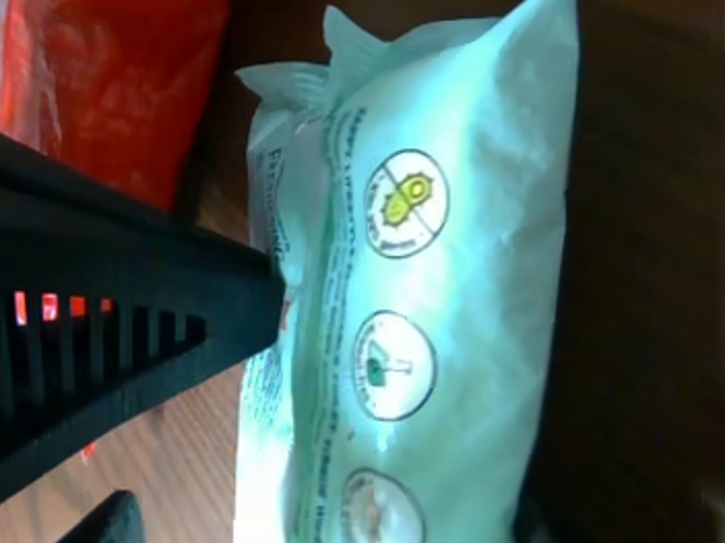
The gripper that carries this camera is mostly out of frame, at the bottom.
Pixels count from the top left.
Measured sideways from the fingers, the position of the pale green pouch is 0.5 inches right.
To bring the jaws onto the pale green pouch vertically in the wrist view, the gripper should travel 2.1 inches up.
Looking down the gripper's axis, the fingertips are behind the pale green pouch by 0.5 inches.
